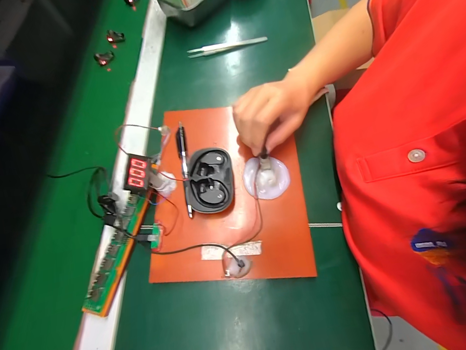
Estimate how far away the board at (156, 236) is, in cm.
28.2
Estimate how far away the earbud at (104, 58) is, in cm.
42.3
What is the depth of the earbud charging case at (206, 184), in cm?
29.1
